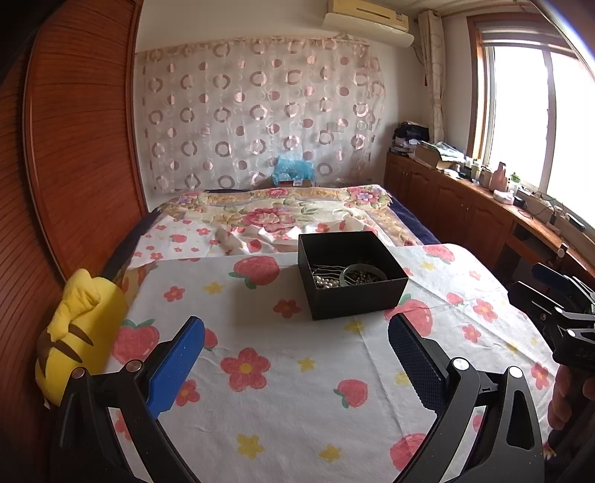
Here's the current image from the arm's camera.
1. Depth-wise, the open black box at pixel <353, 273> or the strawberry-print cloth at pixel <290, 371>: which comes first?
The strawberry-print cloth
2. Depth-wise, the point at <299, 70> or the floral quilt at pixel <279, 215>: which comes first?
The floral quilt at pixel <279, 215>
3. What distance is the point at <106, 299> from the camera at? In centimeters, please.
39.6 cm
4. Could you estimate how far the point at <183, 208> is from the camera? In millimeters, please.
1148 mm
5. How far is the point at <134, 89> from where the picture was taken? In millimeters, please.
1275 mm
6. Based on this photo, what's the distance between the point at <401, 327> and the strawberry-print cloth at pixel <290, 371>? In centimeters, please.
17.1 cm
